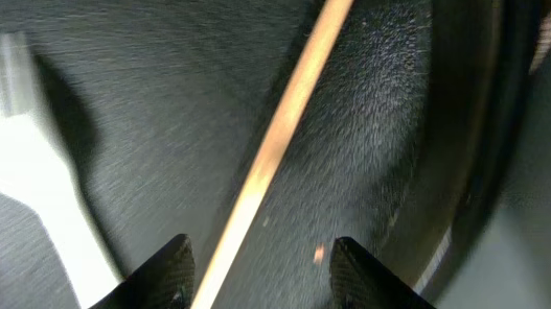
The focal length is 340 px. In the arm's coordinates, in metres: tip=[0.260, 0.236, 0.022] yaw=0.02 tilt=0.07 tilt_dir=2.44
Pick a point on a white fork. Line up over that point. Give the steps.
White fork: at (20, 156)
Where the gripper would land: (266, 200)
Gap right in the image ≈ -0.083 m
Gap up in the image ≈ 0.018 m
Image right, in the arm's axes = (cos(yaw), sin(yaw)) = (cos(0.02), sin(0.02)) = (1.000, 0.020)
Image up, in the arm's axes = (-sin(yaw), cos(yaw)) = (-0.020, 1.000)
Move = gap right × image right + gap up × image up = -0.083 × (1.000, 0.020) + 0.018 × (-0.020, 1.000) = (-0.083, 0.016) m
New position = tip + move = (0.260, 0.236) + (-0.083, 0.016) = (0.177, 0.252) m
Length of the move = √((-0.083)² + 0.016²) = 0.085 m
Lined up before the move (within 0.02 m)? 0.085 ≥ 0.02, so no
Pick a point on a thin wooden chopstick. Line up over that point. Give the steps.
Thin wooden chopstick: at (318, 49)
Where the gripper would land: (266, 200)
Gap right in the image ≈ 0.014 m
Gap up in the image ≈ 0.053 m
Image right, in the arm's axes = (cos(yaw), sin(yaw)) = (cos(0.02), sin(0.02)) = (1.000, 0.020)
Image up, in the arm's axes = (-sin(yaw), cos(yaw)) = (-0.020, 1.000)
Move = gap right × image right + gap up × image up = 0.014 × (1.000, 0.020) + 0.053 × (-0.020, 1.000) = (0.013, 0.053) m
New position = tip + move = (0.260, 0.236) + (0.013, 0.053) = (0.273, 0.289) m
Length of the move = √(0.013² + 0.053²) = 0.055 m
Lined up before the move (within 0.02 m)? 0.055 ≥ 0.02, so no
